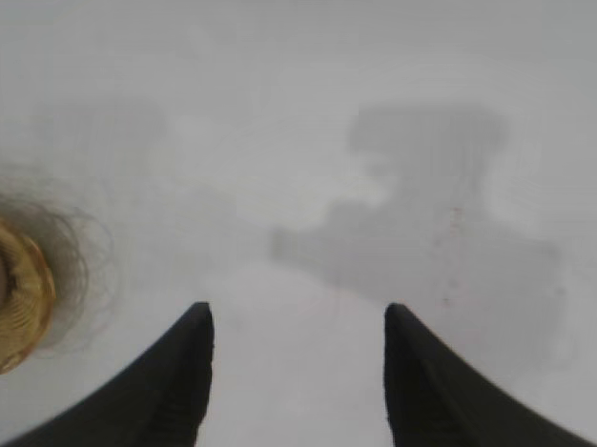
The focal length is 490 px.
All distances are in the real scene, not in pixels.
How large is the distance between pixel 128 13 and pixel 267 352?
0.234 meters

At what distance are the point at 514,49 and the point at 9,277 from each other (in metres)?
0.358

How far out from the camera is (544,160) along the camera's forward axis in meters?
0.302

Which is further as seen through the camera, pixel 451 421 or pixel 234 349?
pixel 234 349

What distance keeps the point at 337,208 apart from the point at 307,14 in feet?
0.380

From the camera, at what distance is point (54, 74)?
0.329 metres

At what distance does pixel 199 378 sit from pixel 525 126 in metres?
0.268

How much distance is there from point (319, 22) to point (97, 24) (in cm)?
14.7

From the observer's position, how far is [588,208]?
0.298 metres

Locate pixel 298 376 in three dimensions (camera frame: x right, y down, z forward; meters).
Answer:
(0.000, 0.097, 0.313)

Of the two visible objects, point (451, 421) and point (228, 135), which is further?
point (228, 135)

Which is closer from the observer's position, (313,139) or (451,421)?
(451,421)

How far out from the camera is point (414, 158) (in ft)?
0.934

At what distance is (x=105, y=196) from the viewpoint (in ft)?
1.081

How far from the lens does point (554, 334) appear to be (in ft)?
0.999

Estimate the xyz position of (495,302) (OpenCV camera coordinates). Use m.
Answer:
(0.125, 0.050, 0.313)

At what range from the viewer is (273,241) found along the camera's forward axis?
307 millimetres

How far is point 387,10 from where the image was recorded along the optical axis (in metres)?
0.278

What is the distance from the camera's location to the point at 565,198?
30.1 centimetres

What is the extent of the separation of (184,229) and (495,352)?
214 millimetres

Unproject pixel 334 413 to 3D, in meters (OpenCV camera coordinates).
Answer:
(0.022, 0.119, 0.312)
